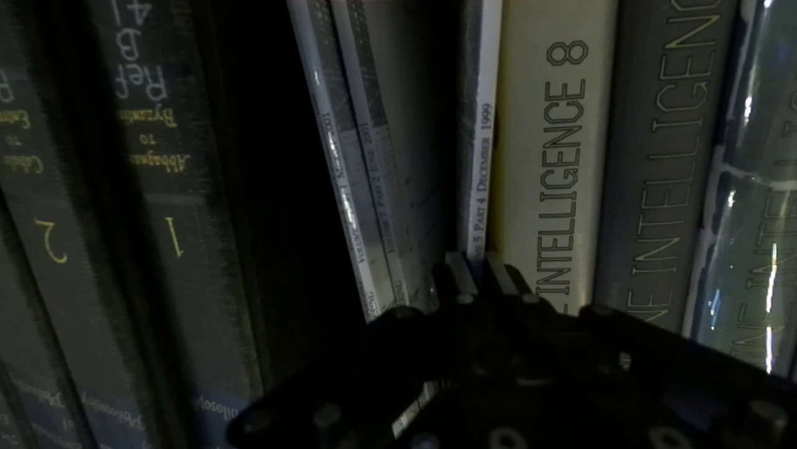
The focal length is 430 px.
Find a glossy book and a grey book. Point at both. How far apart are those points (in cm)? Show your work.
Glossy book: at (747, 249), depth ≈ 16.7 cm
Grey book: at (663, 156), depth ≈ 16.5 cm
Difference across the image ≈ 5.0 cm
Depth difference = 16.7 - 16.5 = 0.2 cm
Distance = sqrt(difference across the image^2 + depth difference^2) = sqrt(5.0^2 + 0.2^2) = 5.0 cm
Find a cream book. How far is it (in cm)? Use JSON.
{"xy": [557, 156], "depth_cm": 16.9}
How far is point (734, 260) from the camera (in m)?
0.17
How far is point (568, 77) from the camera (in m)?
0.16
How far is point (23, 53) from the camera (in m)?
0.13
